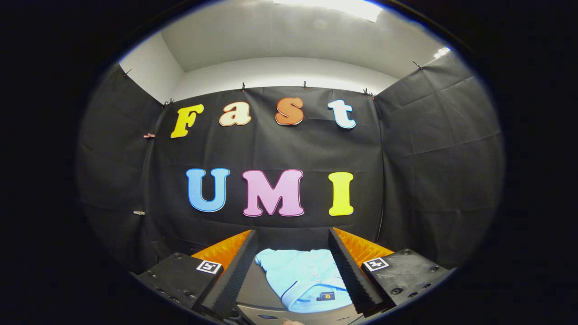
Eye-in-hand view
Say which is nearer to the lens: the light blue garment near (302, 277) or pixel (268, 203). light blue garment near (302, 277)
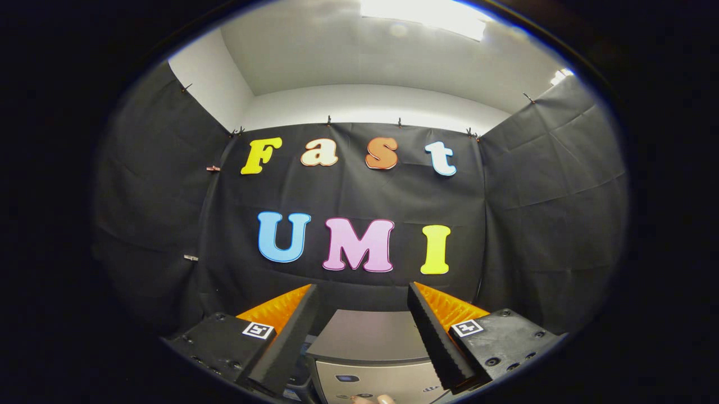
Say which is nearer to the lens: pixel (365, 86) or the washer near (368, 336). washer near (368, 336)
